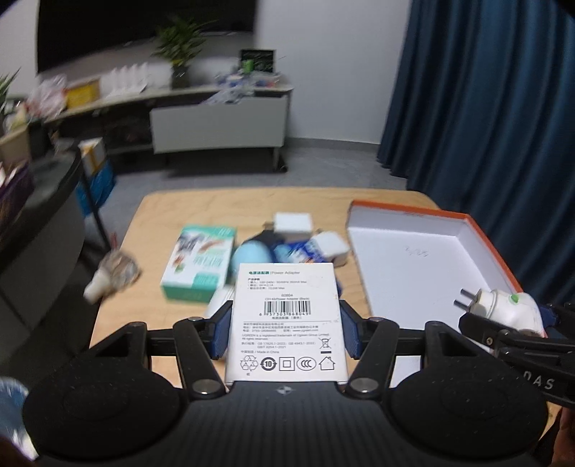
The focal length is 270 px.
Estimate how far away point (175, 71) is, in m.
1.006
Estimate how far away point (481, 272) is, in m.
0.343
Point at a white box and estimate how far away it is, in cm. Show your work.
Position in the image: (286, 316)
Endpoints: (230, 324), (341, 321)
Size in pixels = sqrt((341 - 230)**2 + (324 - 321)**2) = 111 px
Actual size ~ 5.4 cm
Distance = focal length * actual size / size in pixels = 270 * 5.4 / 111 = 13.1 cm
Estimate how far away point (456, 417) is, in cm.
4.1
